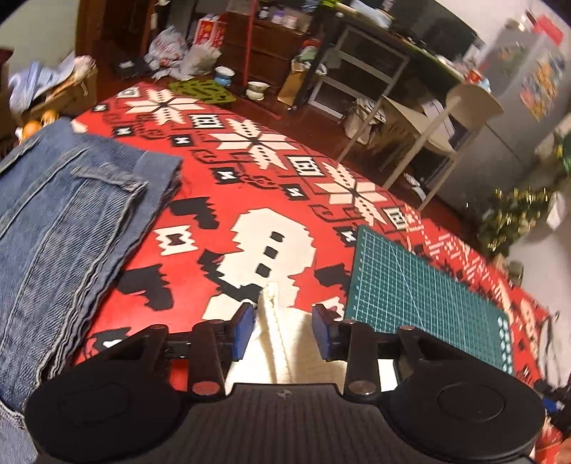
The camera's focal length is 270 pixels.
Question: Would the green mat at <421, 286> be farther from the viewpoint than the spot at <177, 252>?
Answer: yes

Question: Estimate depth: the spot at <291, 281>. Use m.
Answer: roughly 0.204 meters

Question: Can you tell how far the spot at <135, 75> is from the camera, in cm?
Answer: roughly 119.6 centimeters

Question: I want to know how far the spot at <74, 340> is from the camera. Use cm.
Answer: roughly 10.8 centimeters

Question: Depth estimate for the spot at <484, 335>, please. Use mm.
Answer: roughly 255 millimeters

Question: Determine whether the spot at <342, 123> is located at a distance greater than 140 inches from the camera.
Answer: no

